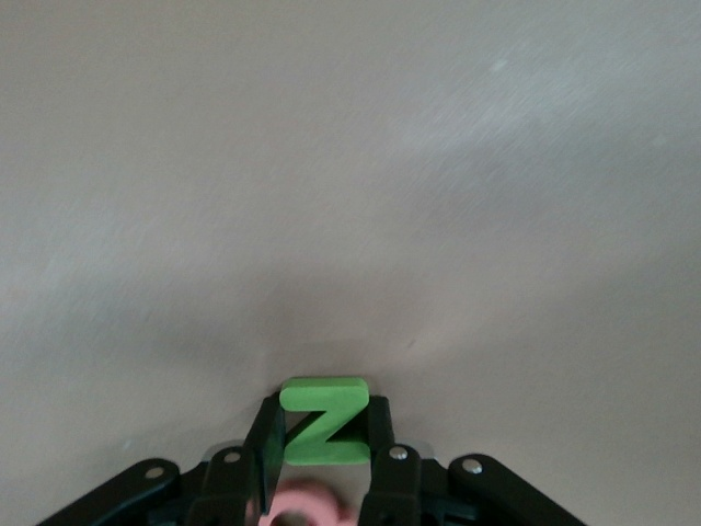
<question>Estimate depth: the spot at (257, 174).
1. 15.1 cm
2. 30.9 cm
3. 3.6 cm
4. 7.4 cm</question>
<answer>1. 15.1 cm</answer>
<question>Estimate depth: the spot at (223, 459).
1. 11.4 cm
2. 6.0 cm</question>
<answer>1. 11.4 cm</answer>
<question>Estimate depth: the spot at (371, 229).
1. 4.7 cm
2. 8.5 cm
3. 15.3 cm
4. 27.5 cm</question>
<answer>3. 15.3 cm</answer>
